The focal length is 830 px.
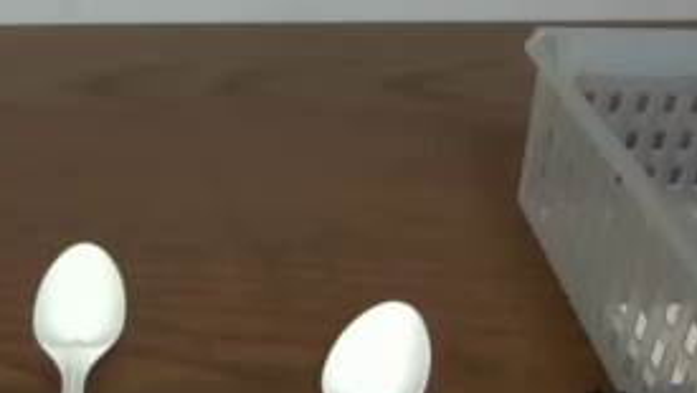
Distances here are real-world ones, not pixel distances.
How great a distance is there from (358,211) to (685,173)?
0.167 meters

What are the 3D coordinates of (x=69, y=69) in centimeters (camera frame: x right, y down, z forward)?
(-18.5, -8.4, 52.3)

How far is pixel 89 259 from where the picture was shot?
1.127ft

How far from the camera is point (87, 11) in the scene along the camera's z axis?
0.577 metres

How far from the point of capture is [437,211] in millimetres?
437

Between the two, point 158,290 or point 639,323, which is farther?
point 158,290

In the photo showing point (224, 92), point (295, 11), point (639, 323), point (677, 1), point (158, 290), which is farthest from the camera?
point (677, 1)

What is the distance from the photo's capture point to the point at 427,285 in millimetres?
387

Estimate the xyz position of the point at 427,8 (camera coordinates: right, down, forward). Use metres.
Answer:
(0.056, -0.140, 0.630)

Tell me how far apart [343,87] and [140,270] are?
219mm

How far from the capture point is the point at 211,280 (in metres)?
0.369

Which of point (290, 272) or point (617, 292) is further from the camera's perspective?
point (290, 272)

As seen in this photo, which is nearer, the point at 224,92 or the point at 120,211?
the point at 120,211

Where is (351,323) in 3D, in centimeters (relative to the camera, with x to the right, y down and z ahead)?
(-0.1, 5.3, 35.9)

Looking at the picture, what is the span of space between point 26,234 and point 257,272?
11.3 centimetres

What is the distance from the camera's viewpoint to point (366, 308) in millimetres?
369

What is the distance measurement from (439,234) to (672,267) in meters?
0.140

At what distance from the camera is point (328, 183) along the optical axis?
44.5 centimetres

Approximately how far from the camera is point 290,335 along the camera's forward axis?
0.347 m

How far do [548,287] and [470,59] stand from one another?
0.234 metres

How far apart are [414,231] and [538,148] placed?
7.1cm

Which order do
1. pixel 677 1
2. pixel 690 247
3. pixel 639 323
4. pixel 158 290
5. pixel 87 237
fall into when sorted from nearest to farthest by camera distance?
pixel 690 247, pixel 639 323, pixel 158 290, pixel 87 237, pixel 677 1

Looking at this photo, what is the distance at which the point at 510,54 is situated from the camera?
1.977 feet
